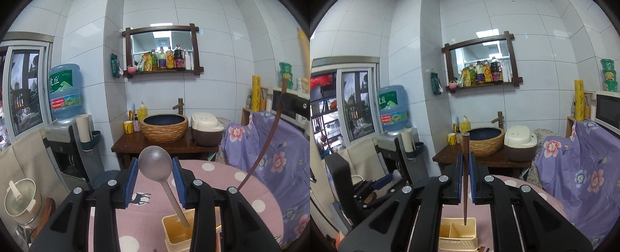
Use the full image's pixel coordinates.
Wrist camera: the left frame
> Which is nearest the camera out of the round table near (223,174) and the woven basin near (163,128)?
The round table.
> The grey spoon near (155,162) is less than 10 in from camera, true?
Yes.
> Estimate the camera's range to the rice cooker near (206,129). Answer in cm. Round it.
70 cm.
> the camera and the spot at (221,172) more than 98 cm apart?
No.
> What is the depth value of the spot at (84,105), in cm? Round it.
82 cm.
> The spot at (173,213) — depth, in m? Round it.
0.34 m.
